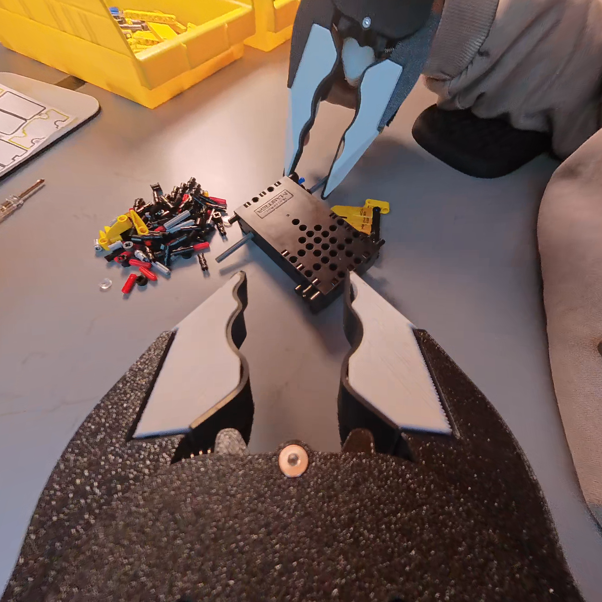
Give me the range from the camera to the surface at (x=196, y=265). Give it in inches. 8.1 in
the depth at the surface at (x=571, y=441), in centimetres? 15.3 cm
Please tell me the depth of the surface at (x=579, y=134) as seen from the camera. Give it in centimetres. 28.0 cm
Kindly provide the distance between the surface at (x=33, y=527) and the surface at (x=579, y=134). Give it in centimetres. 54.8 cm
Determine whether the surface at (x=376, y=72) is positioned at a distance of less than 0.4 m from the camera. Yes
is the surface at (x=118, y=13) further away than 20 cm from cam Yes
